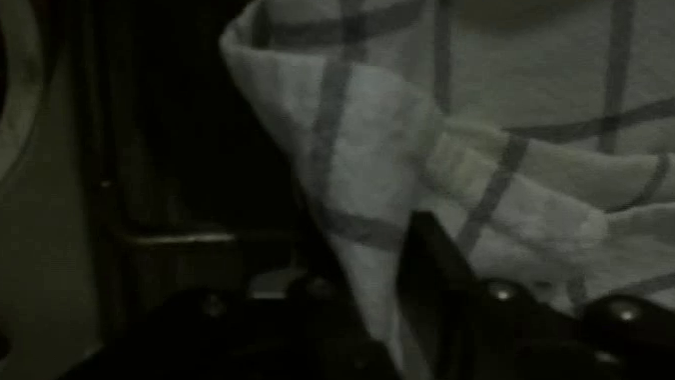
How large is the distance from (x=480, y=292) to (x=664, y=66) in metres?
0.09

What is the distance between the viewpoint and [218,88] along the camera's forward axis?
21.7cm

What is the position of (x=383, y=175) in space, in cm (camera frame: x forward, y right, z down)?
(15.1, 0.9, -0.3)

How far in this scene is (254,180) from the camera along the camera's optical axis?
237mm

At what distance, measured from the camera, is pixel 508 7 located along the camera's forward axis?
0.582 ft

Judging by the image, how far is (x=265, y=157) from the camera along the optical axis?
0.23 metres

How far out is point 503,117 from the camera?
187mm

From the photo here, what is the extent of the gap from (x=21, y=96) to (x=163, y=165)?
0.291 feet

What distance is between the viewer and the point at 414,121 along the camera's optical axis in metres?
0.16

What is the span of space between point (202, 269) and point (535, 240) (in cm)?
11.4

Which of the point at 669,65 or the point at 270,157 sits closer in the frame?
the point at 669,65

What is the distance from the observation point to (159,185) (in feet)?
0.75

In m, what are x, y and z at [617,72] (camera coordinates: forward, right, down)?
(0.189, 0.067, -0.028)

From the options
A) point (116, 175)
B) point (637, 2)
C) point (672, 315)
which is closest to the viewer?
point (672, 315)

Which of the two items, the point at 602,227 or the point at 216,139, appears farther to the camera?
the point at 216,139

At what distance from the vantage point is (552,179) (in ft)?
0.63

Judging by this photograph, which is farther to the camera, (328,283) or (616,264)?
(616,264)

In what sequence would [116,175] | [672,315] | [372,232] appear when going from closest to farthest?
[672,315]
[372,232]
[116,175]

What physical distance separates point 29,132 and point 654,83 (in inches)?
5.84

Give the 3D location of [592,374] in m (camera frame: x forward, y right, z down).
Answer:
(0.104, 0.033, 0.025)

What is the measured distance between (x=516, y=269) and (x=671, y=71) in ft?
0.20

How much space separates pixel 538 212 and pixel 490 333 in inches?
2.91

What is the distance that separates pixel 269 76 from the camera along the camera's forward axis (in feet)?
0.47
